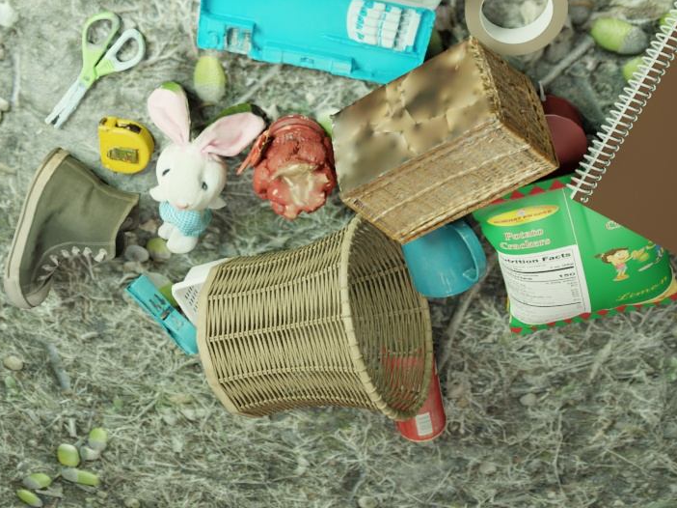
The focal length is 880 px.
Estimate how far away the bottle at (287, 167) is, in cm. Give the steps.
Edges: (258, 136), (325, 203)
Physical size across the line of sight ~ 9.9 cm
Apparent size = sqrt((325 - 258)**2 + (203 - 136)**2) = 95 px
Depth = focal length * physical size / apparent size = 880 * 9.9 / 95 = 91.7 cm
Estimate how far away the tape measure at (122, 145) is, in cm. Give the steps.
Edges: (126, 119), (126, 173)
Physical size across the line of sight ~ 6.1 cm
Apparent size = 173 - 119 = 54 px
Depth = focal length * physical size / apparent size = 880 * 6.1 / 54 = 99.4 cm
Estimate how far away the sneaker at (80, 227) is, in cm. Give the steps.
Edges: (83, 163), (23, 308)
Physical size across the line of sight ~ 18.7 cm
Apparent size = sqrt((83 - 23)**2 + (308 - 163)**2) = 157 px
Depth = focal length * physical size / apparent size = 880 * 18.7 / 157 = 104.8 cm
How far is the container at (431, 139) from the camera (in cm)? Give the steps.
Edges: (340, 194), (539, 96)
Physical size across the line of sight ~ 21.8 cm
Apparent size = sqrt((539 - 340)**2 + (194 - 96)**2) = 222 px
Depth = focal length * physical size / apparent size = 880 * 21.8 / 222 = 86.4 cm
